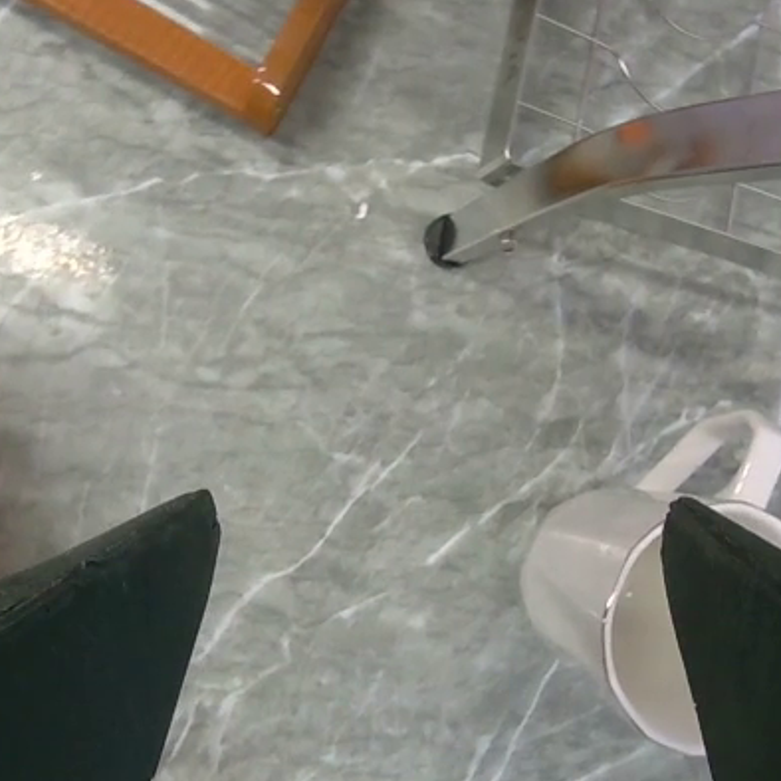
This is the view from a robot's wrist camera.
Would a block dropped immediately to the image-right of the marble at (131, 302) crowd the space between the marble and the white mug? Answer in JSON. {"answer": "yes"}
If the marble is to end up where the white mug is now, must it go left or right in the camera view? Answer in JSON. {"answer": "right"}
